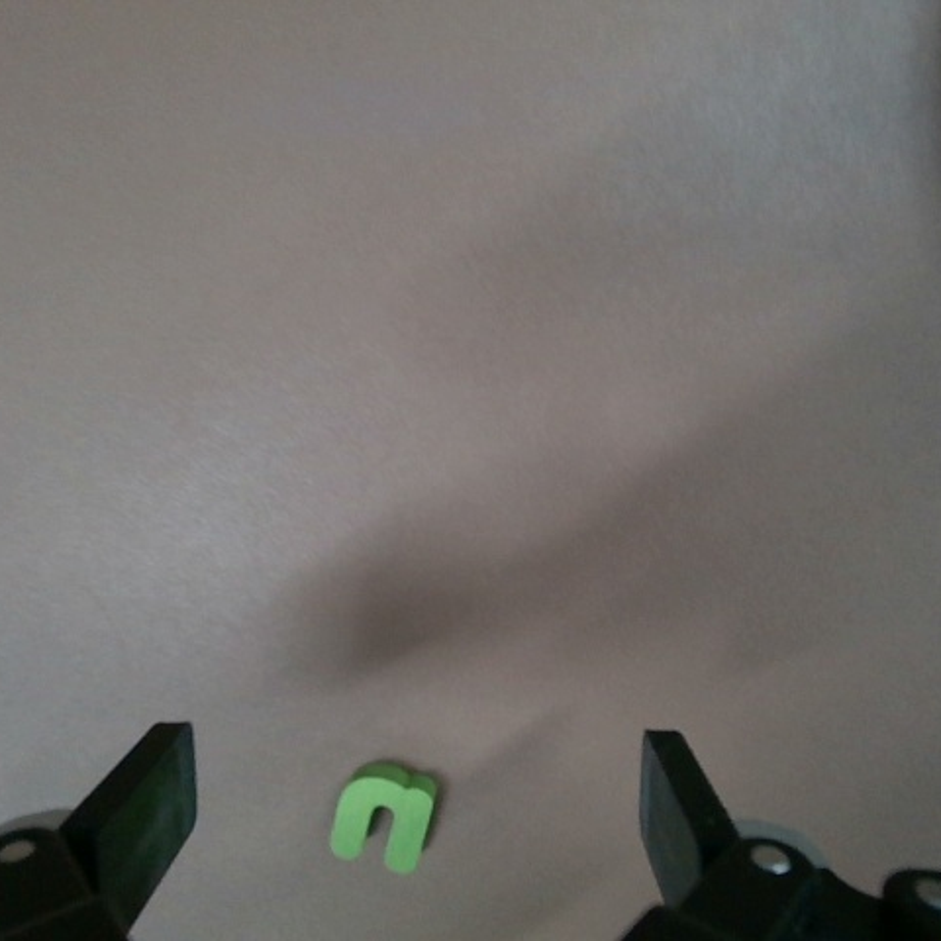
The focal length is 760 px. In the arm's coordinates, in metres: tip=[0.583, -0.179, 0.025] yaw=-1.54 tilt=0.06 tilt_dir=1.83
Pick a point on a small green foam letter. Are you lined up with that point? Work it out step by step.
Small green foam letter: pixel (402, 792)
Spot straight below the gripper: (434, 706)
Error right in the image ≈ -0.008 m
Error up in the image ≈ -0.020 m
Image right, in the arm's axes = (cos(yaw), sin(yaw)) = (cos(-1.54), sin(-1.54)) = (0.031, -1.000)
Image up, in the arm's axes = (-sin(yaw), cos(yaw)) = (1.000, 0.031)
Move = error right × image right + error up × image up = -0.008 × (0.031, -1.000) + (-0.020) × (1.000, 0.031) = (-0.020, 0.007) m
Goal = tip + move = (0.583, -0.179) + (-0.020, 0.007) = (0.563, -0.172) m
Distance to move = √((-0.020)² + 0.007²) = 0.021 m
Lined up (within 0.02 m)? 0.021 ≥ 0.02, so no
